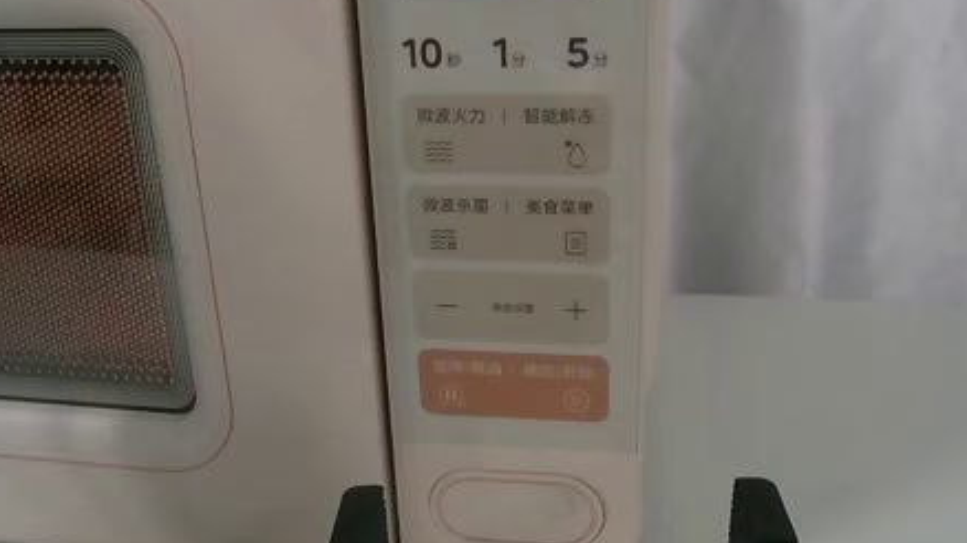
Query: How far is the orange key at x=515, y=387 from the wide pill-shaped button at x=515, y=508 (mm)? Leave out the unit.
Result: 46
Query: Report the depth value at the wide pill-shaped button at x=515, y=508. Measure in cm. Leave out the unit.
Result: 28.3
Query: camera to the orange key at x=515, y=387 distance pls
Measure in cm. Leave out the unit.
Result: 26.7
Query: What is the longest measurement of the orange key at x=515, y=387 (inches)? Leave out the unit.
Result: 2.3
